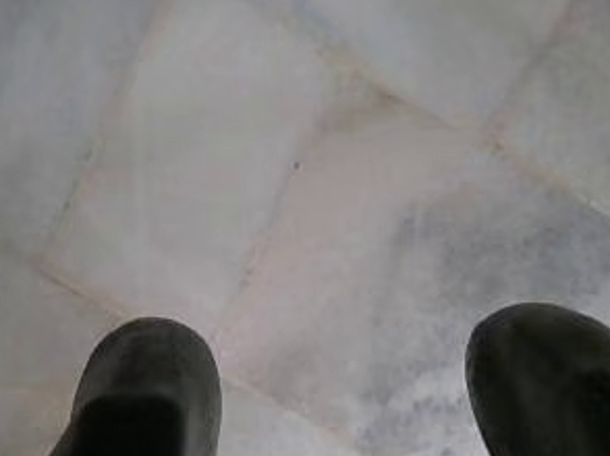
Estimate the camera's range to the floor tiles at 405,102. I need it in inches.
about 26.7 in
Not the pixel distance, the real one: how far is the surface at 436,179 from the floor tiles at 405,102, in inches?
about 2.6 in
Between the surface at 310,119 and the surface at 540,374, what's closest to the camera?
the surface at 540,374
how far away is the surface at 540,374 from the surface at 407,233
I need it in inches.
about 22.8 in
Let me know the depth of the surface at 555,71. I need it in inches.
about 27.2 in
